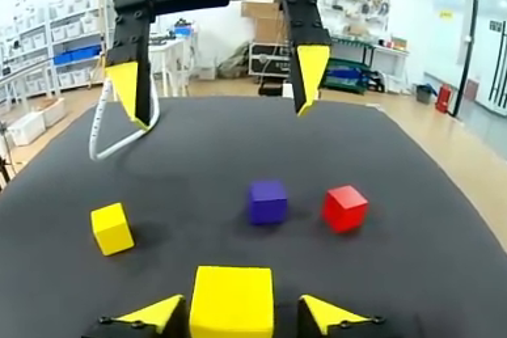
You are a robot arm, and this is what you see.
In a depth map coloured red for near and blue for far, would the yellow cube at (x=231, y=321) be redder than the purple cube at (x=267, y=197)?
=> yes
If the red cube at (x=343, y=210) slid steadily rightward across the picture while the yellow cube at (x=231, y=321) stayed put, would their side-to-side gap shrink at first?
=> no
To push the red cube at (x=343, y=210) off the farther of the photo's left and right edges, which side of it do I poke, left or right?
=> right
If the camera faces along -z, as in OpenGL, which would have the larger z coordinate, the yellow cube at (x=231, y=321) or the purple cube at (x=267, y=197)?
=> the yellow cube
